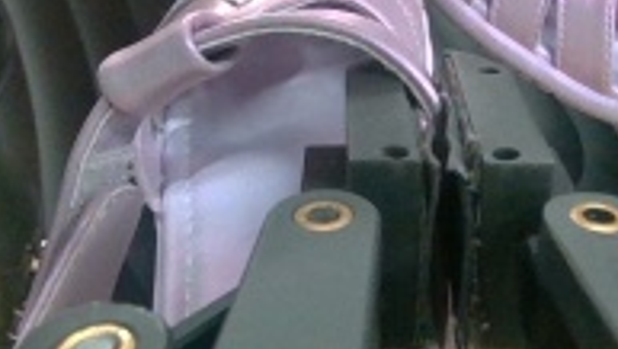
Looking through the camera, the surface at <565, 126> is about 26.8 centimetres away.
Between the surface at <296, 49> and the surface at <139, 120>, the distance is 3.1 centimetres.
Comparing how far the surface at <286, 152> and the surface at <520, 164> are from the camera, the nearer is the surface at <520, 164>.
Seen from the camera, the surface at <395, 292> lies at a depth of 8.5 centimetres.
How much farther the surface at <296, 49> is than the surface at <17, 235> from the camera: 2.9 centimetres.
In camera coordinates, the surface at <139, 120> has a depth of 12.3 centimetres.
